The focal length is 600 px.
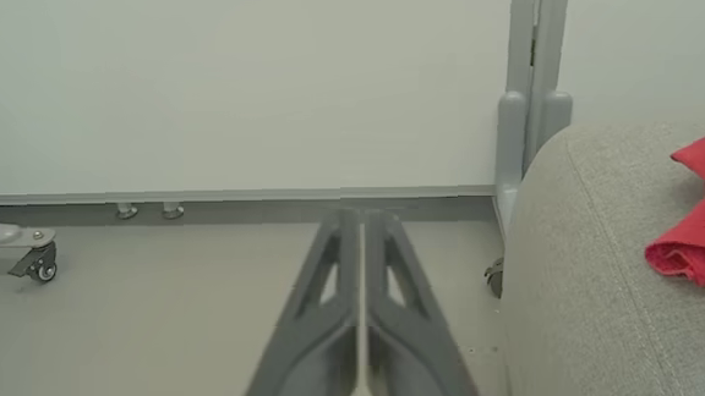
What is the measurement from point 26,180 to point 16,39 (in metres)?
0.26

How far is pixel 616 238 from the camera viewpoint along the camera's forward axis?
40.3cm

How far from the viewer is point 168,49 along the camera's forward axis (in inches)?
35.13

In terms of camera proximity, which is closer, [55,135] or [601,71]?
[601,71]

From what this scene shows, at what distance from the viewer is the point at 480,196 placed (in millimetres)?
1025

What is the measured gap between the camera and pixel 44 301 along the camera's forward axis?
92.3cm

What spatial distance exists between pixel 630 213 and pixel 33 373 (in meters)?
0.76

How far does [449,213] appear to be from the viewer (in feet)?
3.36

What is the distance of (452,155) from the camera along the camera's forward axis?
951 millimetres

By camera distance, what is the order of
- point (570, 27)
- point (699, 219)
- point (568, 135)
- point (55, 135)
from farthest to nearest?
point (55, 135) → point (570, 27) → point (568, 135) → point (699, 219)

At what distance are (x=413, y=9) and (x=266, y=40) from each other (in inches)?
8.61

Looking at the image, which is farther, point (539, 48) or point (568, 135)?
point (539, 48)

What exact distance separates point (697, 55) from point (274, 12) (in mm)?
598

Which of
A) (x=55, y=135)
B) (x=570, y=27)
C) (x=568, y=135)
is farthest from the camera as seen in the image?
(x=55, y=135)

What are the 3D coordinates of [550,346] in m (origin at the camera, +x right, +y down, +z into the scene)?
(0.134, 0.102, 0.414)

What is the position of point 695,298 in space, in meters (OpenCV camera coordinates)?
(0.188, 0.056, 0.332)

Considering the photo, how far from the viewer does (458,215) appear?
1.02 m

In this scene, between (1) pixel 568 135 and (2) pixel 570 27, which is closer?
(1) pixel 568 135

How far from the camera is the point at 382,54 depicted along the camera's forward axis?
2.873ft

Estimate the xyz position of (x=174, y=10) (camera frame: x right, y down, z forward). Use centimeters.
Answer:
(-26.0, -27.4, 86.3)

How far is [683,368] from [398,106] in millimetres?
657

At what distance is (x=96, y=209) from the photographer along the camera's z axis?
1094 mm

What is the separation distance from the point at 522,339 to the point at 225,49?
61.0cm
